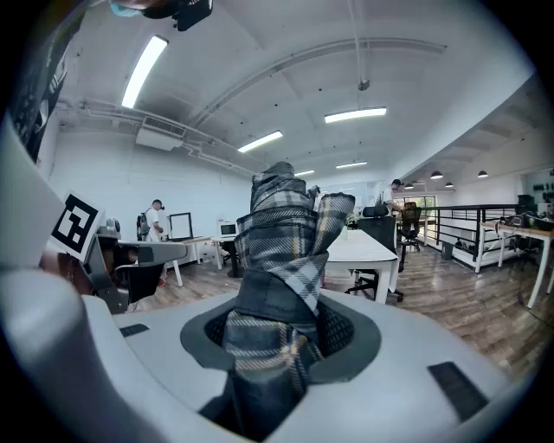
Q1. Find the real distance, not the image one, between point column 183, row 291 and point column 384, row 284.
A1. 2.74m

Q2. Can you tell me which is farther away, point column 331, row 156 or point column 376, row 232?
A2. Point column 331, row 156

Q3. i need the depth for point column 227, row 108
A3. 2.62m

Q4. distance camera point column 325, row 186
A4. 6.78m

Q5. What is the distance between the camera and point column 384, row 284?
A5. 0.65m

Q6. How far apart are point column 227, row 108 and point column 376, row 232 in real space, point to point?
A6. 4.27m

Q7. I want to know how far point column 268, row 126 is from the camera.
A7. 3.68m

